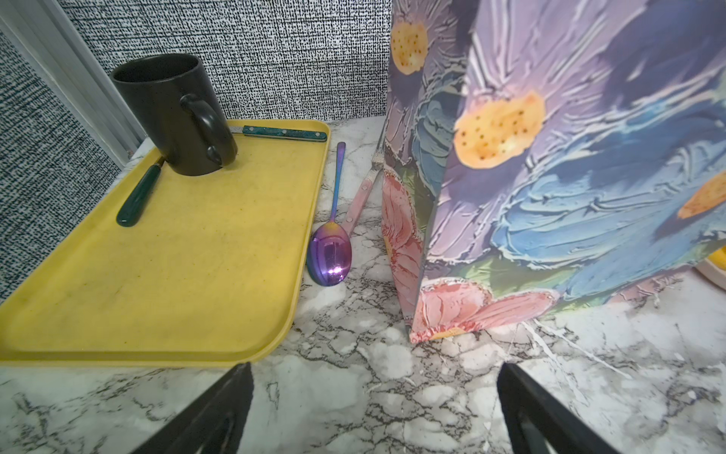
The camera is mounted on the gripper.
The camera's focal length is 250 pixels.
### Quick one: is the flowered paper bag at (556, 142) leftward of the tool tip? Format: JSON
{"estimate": false}

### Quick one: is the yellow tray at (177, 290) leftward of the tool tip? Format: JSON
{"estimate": true}

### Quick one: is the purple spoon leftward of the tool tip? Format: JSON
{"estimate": true}

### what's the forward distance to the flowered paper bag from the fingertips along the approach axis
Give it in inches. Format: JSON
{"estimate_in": 0.9}

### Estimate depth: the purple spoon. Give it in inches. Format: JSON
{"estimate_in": 8.5}

